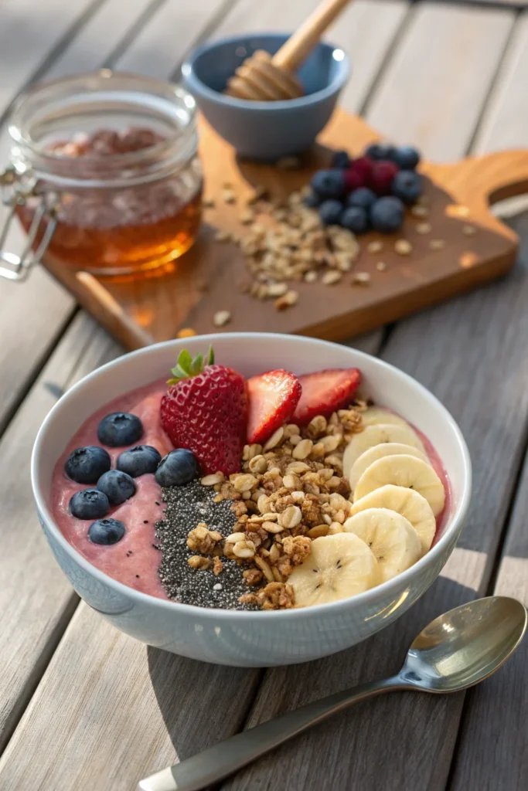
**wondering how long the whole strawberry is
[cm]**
That's around 4.7cm.

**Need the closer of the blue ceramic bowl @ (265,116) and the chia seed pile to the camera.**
Looks like the chia seed pile.

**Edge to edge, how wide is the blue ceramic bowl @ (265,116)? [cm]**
Roughly 8.0cm.

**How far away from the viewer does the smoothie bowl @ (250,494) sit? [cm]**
47.8cm, roughly.

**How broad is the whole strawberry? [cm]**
It measures about 3.2cm.

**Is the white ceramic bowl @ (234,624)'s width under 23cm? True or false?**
true

